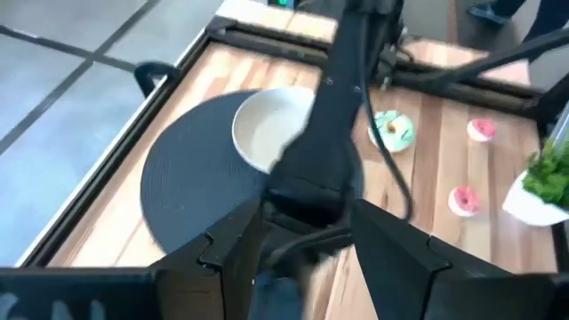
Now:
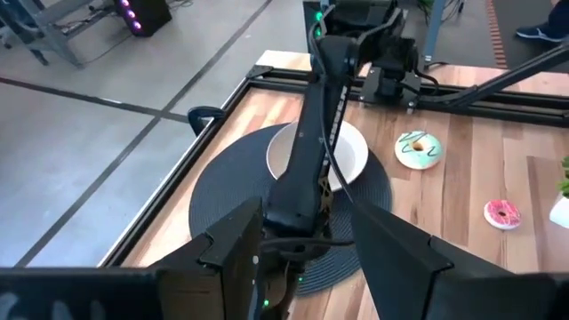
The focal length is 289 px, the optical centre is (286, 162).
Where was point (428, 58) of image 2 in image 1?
[404, 29]
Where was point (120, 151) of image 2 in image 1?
[41, 98]
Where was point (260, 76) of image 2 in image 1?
[223, 29]
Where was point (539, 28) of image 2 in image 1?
[490, 6]
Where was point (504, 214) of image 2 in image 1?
[467, 202]
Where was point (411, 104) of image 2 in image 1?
[386, 80]
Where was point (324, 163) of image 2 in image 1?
moved
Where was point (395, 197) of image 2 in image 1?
[367, 180]
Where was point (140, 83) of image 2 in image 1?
[63, 14]
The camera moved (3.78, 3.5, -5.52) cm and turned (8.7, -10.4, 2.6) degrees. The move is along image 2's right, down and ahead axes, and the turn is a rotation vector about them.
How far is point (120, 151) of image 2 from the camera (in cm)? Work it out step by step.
Same point in image 1: (41, 98)
Lens distortion: small
With the camera's turn undone = (41, 98) rotated by (-8.7, 10.4, -2.6) degrees = (122, 156)
Parallax in y = 156 - 151 = 5 px, too small to triangulate
Estimated depth ~ 198.2 cm
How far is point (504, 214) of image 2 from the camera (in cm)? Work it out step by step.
Same point in image 1: (467, 202)
Lens distortion: small
With the camera's turn undone = (467, 202) rotated by (-8.7, 10.4, -2.6) degrees = (562, 247)
Parallax in x = 562 - 504 = 58 px
Pixels from centre = 562 - 286 = 276 px
Depth = (focal length * move right - pixels from centre * move ahead) / parallax = (289 * 3.78 - 276 * (-5.52)) / 58 = (1092.42 - (-1523.52)) / 58 = 2615.94 / 58 = 45.1 cm
